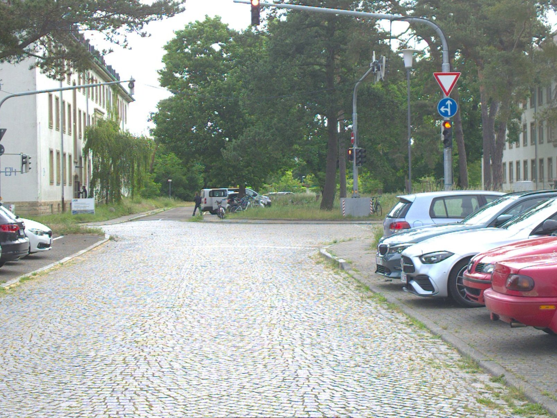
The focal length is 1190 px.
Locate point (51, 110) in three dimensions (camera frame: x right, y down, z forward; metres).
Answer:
(-13.34, -5.73, 69.75)

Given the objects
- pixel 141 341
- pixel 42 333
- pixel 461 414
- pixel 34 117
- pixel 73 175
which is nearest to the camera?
pixel 461 414

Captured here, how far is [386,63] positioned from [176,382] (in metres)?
43.3

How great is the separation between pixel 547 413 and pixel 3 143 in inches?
2464

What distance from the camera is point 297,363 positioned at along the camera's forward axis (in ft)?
34.8

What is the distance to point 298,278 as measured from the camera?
68.5 ft

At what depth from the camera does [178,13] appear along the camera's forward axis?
133ft

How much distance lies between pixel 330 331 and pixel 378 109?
158ft

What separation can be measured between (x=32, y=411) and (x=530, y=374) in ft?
14.2

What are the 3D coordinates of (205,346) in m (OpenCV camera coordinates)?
(-0.72, 1.34, 11.68)

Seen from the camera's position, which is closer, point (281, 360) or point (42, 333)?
point (281, 360)

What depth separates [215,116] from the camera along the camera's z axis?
7502cm

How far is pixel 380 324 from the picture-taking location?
45.9 ft

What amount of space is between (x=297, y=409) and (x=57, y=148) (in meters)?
65.3

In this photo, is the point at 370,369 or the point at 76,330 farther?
the point at 76,330

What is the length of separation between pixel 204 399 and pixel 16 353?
3237 mm

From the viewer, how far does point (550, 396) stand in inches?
362

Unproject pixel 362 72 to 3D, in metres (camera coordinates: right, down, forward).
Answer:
(4.56, -7.29, 64.46)

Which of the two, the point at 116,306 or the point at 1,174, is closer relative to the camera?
the point at 116,306

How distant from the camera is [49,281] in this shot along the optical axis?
21292 mm

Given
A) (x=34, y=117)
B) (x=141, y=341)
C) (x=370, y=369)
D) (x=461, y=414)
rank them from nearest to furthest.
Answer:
(x=461, y=414)
(x=370, y=369)
(x=141, y=341)
(x=34, y=117)

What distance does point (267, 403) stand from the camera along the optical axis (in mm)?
8727

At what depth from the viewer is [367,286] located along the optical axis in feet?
64.4
